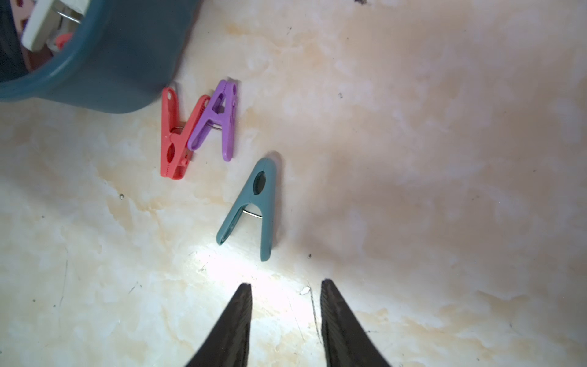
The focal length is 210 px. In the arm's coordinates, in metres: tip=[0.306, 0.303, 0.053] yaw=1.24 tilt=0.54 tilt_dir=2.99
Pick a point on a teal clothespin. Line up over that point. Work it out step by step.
Teal clothespin: pixel (267, 205)
Going straight down, the gripper lands at: (296, 265)
Offset right in the picture: about -0.017 m
Offset up in the picture: about 0.038 m
Picture right, in the arm's axes = (cos(yaw), sin(yaw)) = (cos(1.24), sin(1.24)) = (0.325, 0.946)
Picture up, in the arm's axes = (-sin(yaw), cos(yaw)) = (-0.946, 0.325)
Move = offset right * picture right + offset up * picture up = -0.017 * (0.325, 0.946) + 0.038 * (-0.946, 0.325) = (-0.041, -0.004) m
Goal = tip + move = (0.306, 0.303) + (-0.041, -0.004) = (0.265, 0.299) m
Length of the move = sqrt((-0.041)^2 + (-0.004)^2) = 0.041 m
Lined up before the move (within 0.02 m)? 0.041 >= 0.02, so no
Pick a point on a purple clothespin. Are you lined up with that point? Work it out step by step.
Purple clothespin: pixel (219, 120)
Going straight down, the gripper lands at: (296, 265)
Offset right in the picture: about -0.049 m
Offset up in the picture: about 0.088 m
Picture right, in the arm's axes = (cos(yaw), sin(yaw)) = (cos(1.24), sin(1.24)) = (0.325, 0.946)
Picture up, in the arm's axes = (-sin(yaw), cos(yaw)) = (-0.946, 0.325)
Move = offset right * picture right + offset up * picture up = -0.049 * (0.325, 0.946) + 0.088 * (-0.946, 0.325) = (-0.099, -0.018) m
Goal = tip + move = (0.306, 0.303) + (-0.099, -0.018) = (0.207, 0.285) m
Length of the move = sqrt((-0.099)^2 + (-0.018)^2) = 0.101 m
Lined up (within 0.02 m)? 0.101 >= 0.02, so no
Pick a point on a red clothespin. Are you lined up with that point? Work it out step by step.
Red clothespin: pixel (173, 143)
Going straight down, the gripper lands at: (296, 265)
Offset right in the picture: about -0.081 m
Offset up in the picture: about 0.075 m
Picture right, in the arm's axes = (cos(yaw), sin(yaw)) = (cos(1.24), sin(1.24)) = (0.325, 0.946)
Picture up, in the arm's axes = (-sin(yaw), cos(yaw)) = (-0.946, 0.325)
Move = offset right * picture right + offset up * picture up = -0.081 * (0.325, 0.946) + 0.075 * (-0.946, 0.325) = (-0.097, -0.052) m
Goal = tip + move = (0.306, 0.303) + (-0.097, -0.052) = (0.209, 0.251) m
Length of the move = sqrt((-0.097)^2 + (-0.052)^2) = 0.110 m
Lined up (within 0.02 m)? 0.110 >= 0.02, so no
